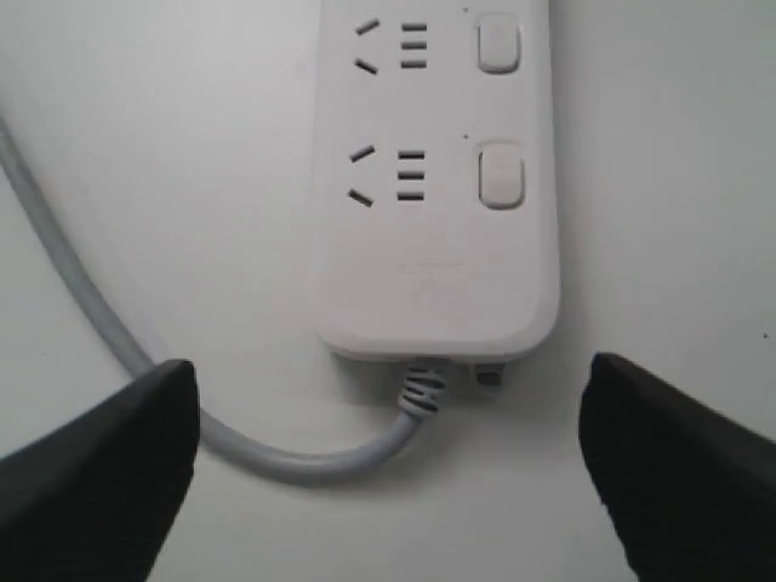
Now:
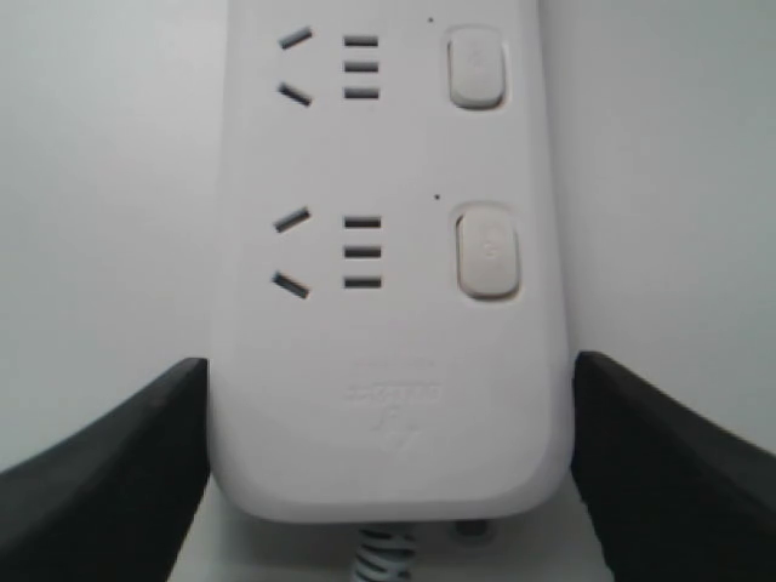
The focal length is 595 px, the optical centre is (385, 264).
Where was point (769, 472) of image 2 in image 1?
on the gripper
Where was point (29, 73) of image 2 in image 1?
[143, 67]
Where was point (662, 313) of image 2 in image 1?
[621, 233]
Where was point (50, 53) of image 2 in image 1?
[157, 52]
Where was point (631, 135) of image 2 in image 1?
[600, 95]
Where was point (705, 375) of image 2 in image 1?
[654, 279]
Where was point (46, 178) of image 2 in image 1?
[158, 143]
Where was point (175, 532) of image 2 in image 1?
on the gripper
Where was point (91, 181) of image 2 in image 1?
[189, 144]
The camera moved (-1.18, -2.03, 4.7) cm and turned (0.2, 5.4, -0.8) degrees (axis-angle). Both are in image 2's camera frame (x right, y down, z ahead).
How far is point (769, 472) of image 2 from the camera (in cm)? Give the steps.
Same point in image 1: it moves with the camera, so can't triangulate
Estimated depth ≈ 7.4 cm
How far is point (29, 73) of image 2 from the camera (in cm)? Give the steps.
Same point in image 1: (143, 67)
Lens distortion: small
With the camera's turn undone = (143, 67) rotated by (-0.2, -5.4, 0.8) degrees = (78, 57)
Disparity in x = 78 − 29 = 49 px
Pixels from centre = 78 − 385 = -307 px
Depth = (focal length × move right − pixels from centre × move ahead) / disparity = (595 × (-1.18) − (-307) × 4.7) / 49 = (-702.1 − (-1442.9)) / 49 = 740.8 / 49 = 15.1 cm
